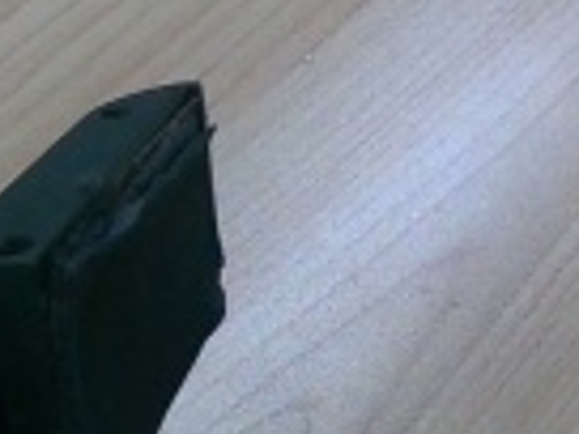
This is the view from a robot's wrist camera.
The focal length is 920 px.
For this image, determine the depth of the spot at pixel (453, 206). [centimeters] 18.0 centimeters
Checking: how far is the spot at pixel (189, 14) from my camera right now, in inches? 8.0 inches
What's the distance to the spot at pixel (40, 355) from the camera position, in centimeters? 7.8 centimeters
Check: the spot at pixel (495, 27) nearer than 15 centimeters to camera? No
